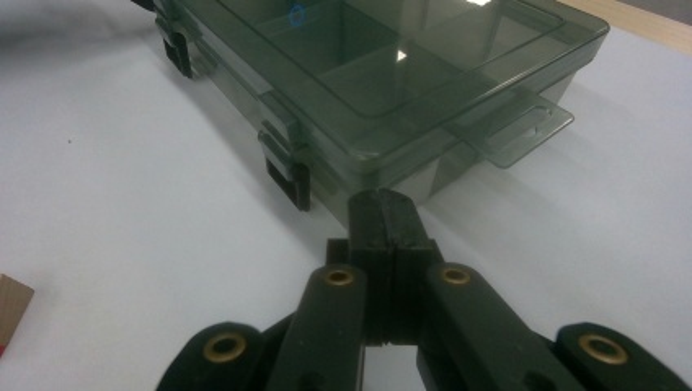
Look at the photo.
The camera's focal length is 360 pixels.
Find the depth of the box near (384, 74). Give it in millimetres. Return JSON. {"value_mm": 130}
What's the spatial distance between the latch near (288, 166) and point (585, 28)? Give it in millimetres. Return JSON. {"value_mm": 136}
Estimate the camera's range to point (567, 267). Give it in millimetres. Return JSON. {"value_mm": 132}
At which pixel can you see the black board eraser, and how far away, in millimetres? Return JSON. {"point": null, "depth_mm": null}
Need the farther of point (348, 33) and point (518, 235) from the camera. Return JSON. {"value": "point (348, 33)"}
